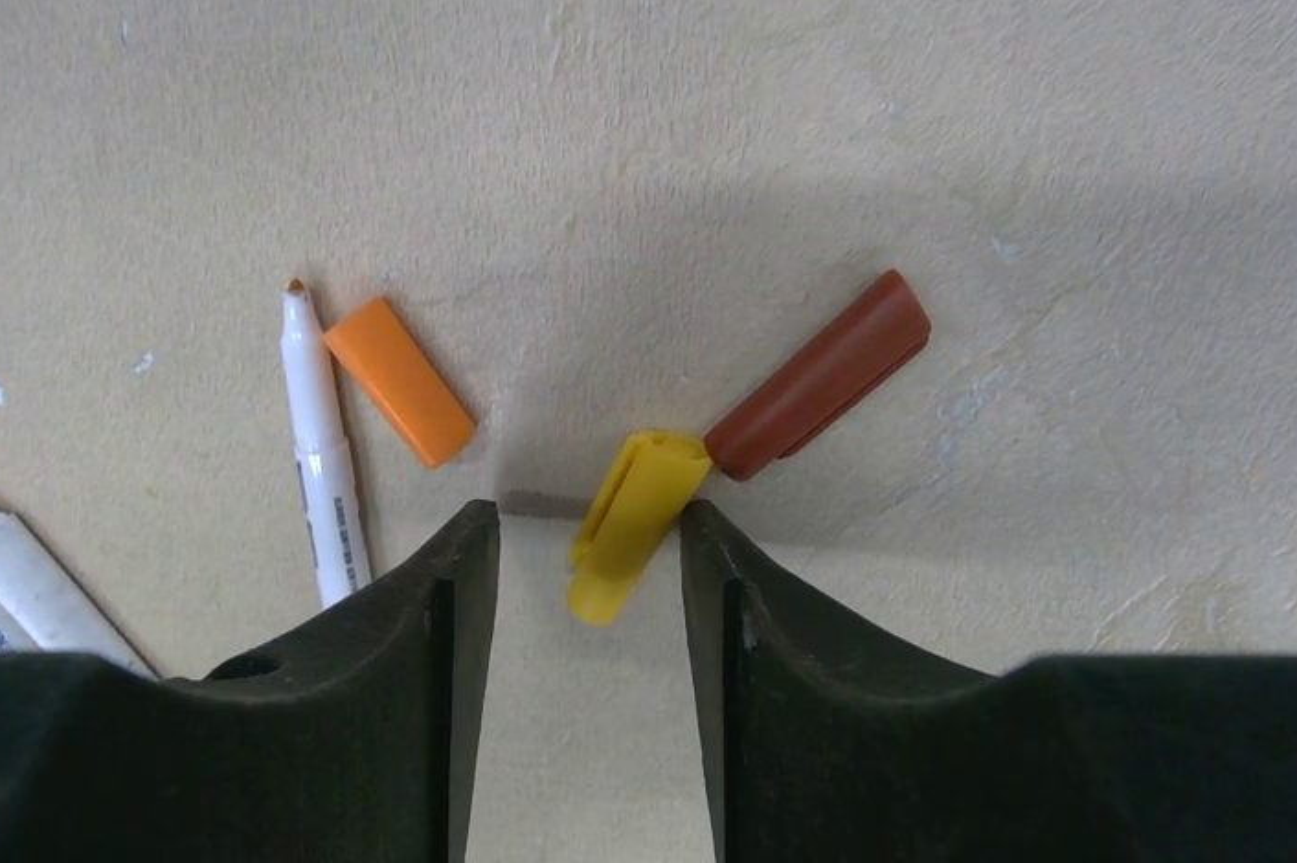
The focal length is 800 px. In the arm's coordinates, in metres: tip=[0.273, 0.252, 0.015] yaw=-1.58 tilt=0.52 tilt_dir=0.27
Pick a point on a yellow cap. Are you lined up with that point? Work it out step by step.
Yellow cap: pixel (636, 518)
Spot straight below the gripper: (589, 515)
Gap right in the picture ~ 0.009 m
Gap up in the picture ~ 0.001 m
Picture right, in the arm's axes = (cos(yaw), sin(yaw)) = (cos(-1.58), sin(-1.58)) = (-0.009, -1.000)
Picture up, in the arm's axes = (-sin(yaw), cos(yaw)) = (1.000, -0.009)
Move = gap right * picture right + gap up * picture up = 0.009 * (-0.009, -1.000) + 0.001 * (1.000, -0.009) = (0.001, -0.009) m
Goal = tip + move = (0.273, 0.252) + (0.001, -0.009) = (0.274, 0.243) m
Distance to move = sqrt(0.001**2 + (-0.009)**2) = 0.009 m
Lined up (within 0.02 m)? 0.009 < 0.02, so yes
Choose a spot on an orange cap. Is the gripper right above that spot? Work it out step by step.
Orange cap: pixel (399, 379)
Spot straight below the gripper: (589, 515)
Gap right in the picture ~ -0.031 m
Gap up in the picture ~ 0.029 m
Picture right, in the arm's axes = (cos(yaw), sin(yaw)) = (cos(-1.58), sin(-1.58)) = (-0.009, -1.000)
Picture up, in the arm's axes = (-sin(yaw), cos(yaw)) = (1.000, -0.009)
Move = gap right * picture right + gap up * picture up = -0.031 * (-0.009, -1.000) + 0.029 * (1.000, -0.009) = (0.029, 0.031) m
Goal = tip + move = (0.273, 0.252) + (0.029, 0.031) = (0.302, 0.283) m
Distance to move = sqrt(0.029**2 + 0.031**2) = 0.042 m
Lined up (within 0.02 m)? 0.042 >= 0.02, so no
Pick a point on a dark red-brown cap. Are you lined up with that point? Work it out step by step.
Dark red-brown cap: pixel (820, 371)
Spot straight below the gripper: (589, 515)
Gap right in the picture ~ 0.039 m
Gap up in the picture ~ 0.032 m
Picture right, in the arm's axes = (cos(yaw), sin(yaw)) = (cos(-1.58), sin(-1.58)) = (-0.009, -1.000)
Picture up, in the arm's axes = (-sin(yaw), cos(yaw)) = (1.000, -0.009)
Move = gap right * picture right + gap up * picture up = 0.039 * (-0.009, -1.000) + 0.032 * (1.000, -0.009) = (0.032, -0.039) m
Goal = tip + move = (0.273, 0.252) + (0.032, -0.039) = (0.305, 0.213) m
Distance to move = sqrt(0.032**2 + (-0.039)**2) = 0.050 m
Lined up (within 0.02 m)? 0.050 >= 0.02, so no
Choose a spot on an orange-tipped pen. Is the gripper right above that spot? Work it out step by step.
Orange-tipped pen: pixel (320, 450)
Spot straight below the gripper: (589, 515)
Gap right in the picture ~ -0.049 m
Gap up in the picture ~ 0.013 m
Picture right, in the arm's axes = (cos(yaw), sin(yaw)) = (cos(-1.58), sin(-1.58)) = (-0.009, -1.000)
Picture up, in the arm's axes = (-sin(yaw), cos(yaw)) = (1.000, -0.009)
Move = gap right * picture right + gap up * picture up = -0.049 * (-0.009, -1.000) + 0.013 * (1.000, -0.009) = (0.013, 0.049) m
Goal = tip + move = (0.273, 0.252) + (0.013, 0.049) = (0.286, 0.301) m
Distance to move = sqrt(0.013**2 + 0.049**2) = 0.051 m
Lined up (within 0.02 m)? 0.051 >= 0.02, so no
